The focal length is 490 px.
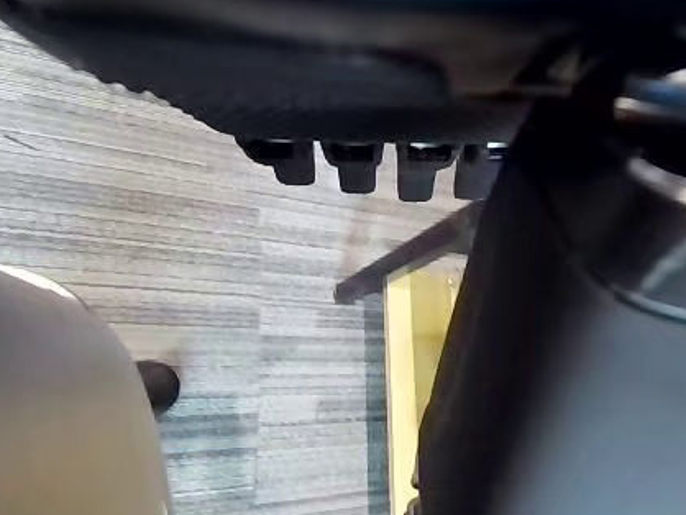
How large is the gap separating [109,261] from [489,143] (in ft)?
1.78

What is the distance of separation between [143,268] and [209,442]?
7.79 inches

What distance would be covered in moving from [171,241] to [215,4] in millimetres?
551

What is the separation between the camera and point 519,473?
44mm

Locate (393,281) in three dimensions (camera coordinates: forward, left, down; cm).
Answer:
(53.0, -5.6, 2.6)

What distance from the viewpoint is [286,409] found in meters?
0.57

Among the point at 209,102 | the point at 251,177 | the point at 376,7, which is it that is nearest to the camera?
the point at 376,7

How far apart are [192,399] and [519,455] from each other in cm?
54.0

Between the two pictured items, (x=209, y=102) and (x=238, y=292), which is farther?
(x=238, y=292)

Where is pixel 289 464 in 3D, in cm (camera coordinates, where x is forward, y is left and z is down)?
(55.5, 5.8, 23.3)

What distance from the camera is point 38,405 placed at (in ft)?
0.44

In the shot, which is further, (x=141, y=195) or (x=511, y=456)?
(x=141, y=195)

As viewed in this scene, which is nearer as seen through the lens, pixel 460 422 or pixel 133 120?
pixel 460 422

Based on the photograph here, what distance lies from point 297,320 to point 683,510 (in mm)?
561

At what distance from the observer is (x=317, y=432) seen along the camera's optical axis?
57.3 centimetres

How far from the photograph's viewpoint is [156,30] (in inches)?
1.86

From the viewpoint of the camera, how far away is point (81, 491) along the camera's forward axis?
0.440ft

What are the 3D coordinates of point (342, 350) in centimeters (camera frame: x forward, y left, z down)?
(60.7, 0.0, 11.5)

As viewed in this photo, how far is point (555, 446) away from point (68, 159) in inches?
23.74

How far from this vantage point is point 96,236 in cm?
54.2

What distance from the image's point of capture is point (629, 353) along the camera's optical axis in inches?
1.45

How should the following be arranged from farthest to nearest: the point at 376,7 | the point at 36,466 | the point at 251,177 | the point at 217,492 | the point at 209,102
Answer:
the point at 251,177, the point at 217,492, the point at 36,466, the point at 209,102, the point at 376,7

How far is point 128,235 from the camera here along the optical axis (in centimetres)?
55.3
